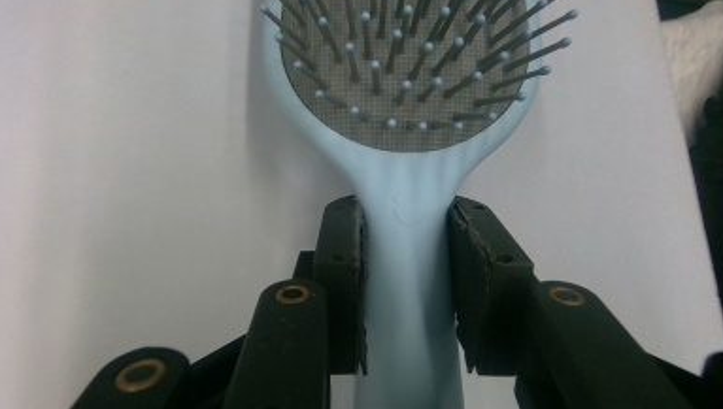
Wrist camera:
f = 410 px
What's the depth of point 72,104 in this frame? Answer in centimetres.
Around 13.1 cm.
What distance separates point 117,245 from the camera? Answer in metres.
I'd estimate 0.124 m.
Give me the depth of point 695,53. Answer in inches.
Roughly 8.1 in.
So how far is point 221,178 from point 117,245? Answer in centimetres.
roughly 3.7 cm
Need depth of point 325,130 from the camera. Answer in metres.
I'd estimate 0.092 m.
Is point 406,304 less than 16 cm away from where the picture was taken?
yes
